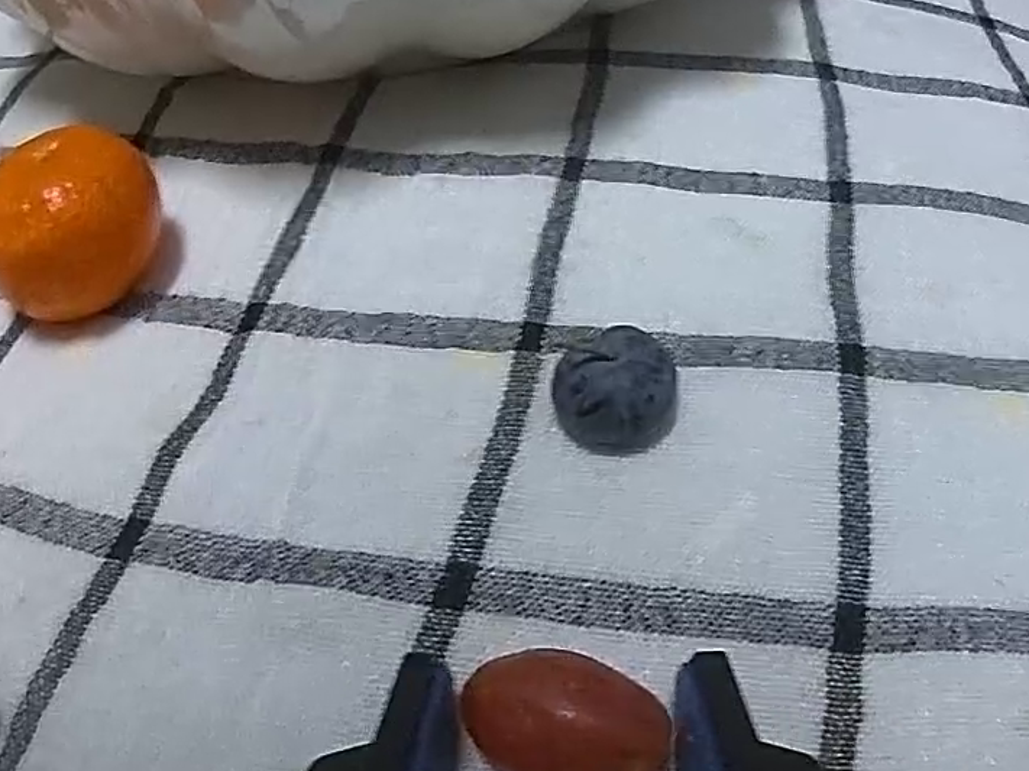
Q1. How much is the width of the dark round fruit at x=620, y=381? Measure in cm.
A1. Maybe 2.1 centimeters.

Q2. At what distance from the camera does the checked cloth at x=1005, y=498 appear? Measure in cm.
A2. 14.5 centimeters.

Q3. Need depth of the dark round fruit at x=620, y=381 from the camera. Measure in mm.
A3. Looks like 148 millimeters.

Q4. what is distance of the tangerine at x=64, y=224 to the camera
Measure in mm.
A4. It's roughly 155 millimeters from the lens.

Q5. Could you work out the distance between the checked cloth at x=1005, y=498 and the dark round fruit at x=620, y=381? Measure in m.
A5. Approximately 0.072 meters.

